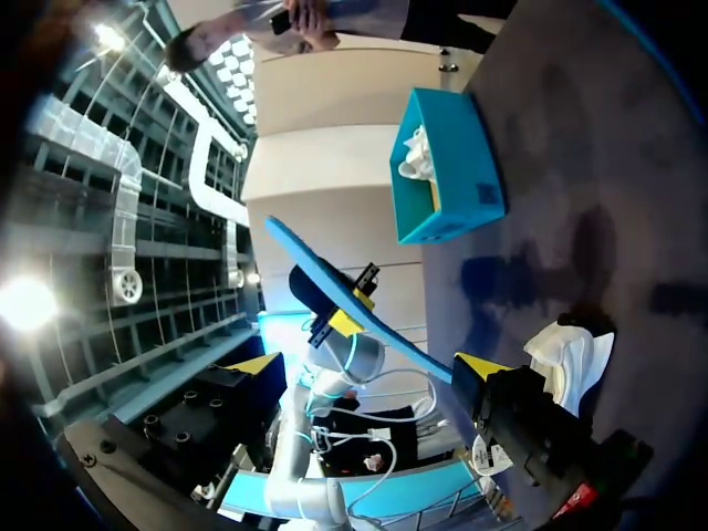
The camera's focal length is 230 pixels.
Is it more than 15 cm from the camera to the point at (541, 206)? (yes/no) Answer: Yes.
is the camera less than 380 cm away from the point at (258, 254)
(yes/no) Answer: Yes.
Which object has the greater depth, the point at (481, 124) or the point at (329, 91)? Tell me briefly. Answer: I'd go with the point at (329, 91).
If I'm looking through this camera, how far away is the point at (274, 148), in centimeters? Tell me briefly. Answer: The point at (274, 148) sits about 172 cm away.
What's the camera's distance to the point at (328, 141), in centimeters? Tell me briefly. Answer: 177 cm from the camera.
